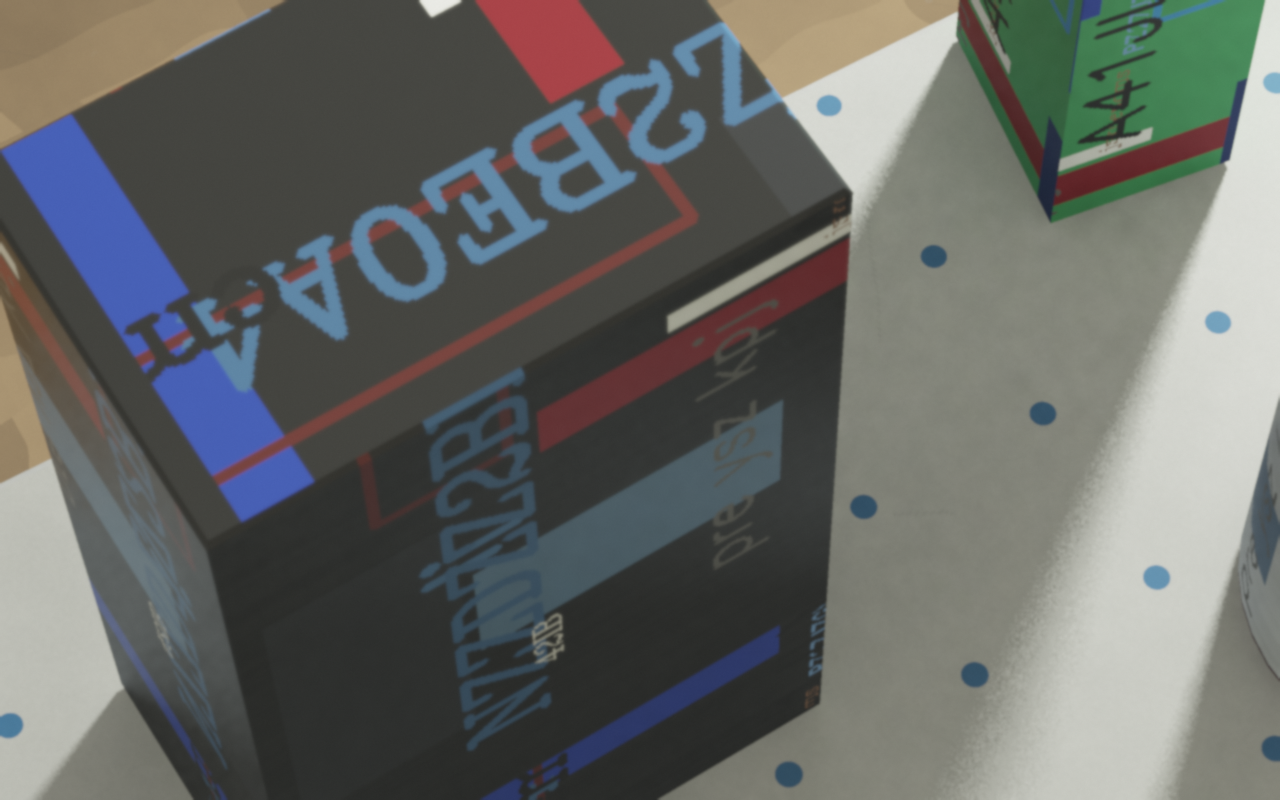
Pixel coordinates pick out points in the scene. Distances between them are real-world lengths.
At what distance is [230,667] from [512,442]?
48mm

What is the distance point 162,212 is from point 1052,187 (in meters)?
0.218

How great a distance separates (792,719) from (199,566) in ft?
0.566

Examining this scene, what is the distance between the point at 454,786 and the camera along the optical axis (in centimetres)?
59.2

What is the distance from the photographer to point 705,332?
0.519 meters

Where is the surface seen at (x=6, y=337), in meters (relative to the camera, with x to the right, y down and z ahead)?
(-0.230, -0.023, 1.476)

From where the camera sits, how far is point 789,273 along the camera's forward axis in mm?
519

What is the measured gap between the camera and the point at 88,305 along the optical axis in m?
0.503

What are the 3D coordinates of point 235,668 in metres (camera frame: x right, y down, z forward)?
(-0.052, 0.034, 0.519)

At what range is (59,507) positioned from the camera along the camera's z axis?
0.672 metres

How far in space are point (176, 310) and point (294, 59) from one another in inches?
1.53

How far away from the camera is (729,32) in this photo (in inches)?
20.52

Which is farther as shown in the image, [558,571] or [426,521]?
[558,571]

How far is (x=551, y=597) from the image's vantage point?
0.558 m

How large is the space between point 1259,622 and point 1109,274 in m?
0.073

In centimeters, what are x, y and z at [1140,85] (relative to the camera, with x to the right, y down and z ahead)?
(8.2, -5.1, 66.3)

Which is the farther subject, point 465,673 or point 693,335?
point 465,673

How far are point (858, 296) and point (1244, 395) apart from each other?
67 millimetres

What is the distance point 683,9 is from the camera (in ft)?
1.714

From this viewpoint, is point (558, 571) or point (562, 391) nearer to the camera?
point (562, 391)

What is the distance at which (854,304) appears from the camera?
27.07 inches
